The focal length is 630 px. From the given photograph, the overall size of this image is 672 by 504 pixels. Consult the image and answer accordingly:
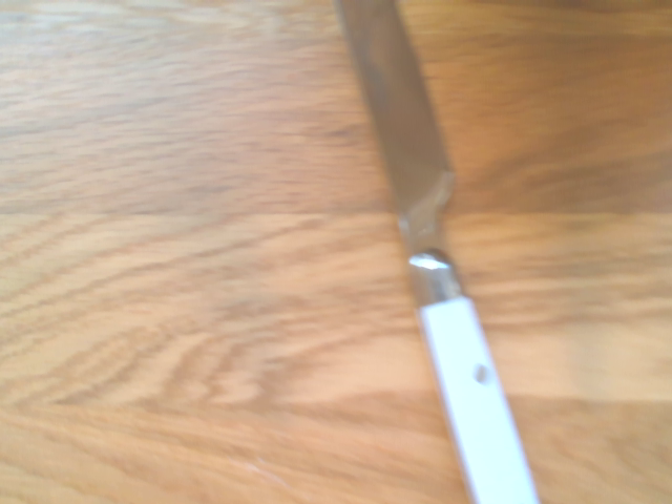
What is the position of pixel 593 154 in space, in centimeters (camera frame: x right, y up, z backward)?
(7.3, 2.6, -18.4)

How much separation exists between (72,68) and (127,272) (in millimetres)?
61

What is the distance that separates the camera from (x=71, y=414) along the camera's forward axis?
17.6 cm

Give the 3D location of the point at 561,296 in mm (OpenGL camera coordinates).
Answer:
(63, -14, -180)

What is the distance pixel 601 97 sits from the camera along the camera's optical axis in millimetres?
185

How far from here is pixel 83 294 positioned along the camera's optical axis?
7.03 inches

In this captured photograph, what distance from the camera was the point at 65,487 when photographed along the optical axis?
17.4 centimetres

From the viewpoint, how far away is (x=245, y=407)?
0.177m

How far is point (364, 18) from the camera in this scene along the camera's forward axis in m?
0.186

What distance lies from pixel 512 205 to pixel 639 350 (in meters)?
0.053

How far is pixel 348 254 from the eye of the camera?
18.2 centimetres

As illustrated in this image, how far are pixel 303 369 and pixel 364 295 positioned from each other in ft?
0.088

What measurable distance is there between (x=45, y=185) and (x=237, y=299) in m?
0.063

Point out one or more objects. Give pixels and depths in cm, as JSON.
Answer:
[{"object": "knife", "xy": [431, 263], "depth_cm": 17.9}]

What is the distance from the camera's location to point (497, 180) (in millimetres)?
183
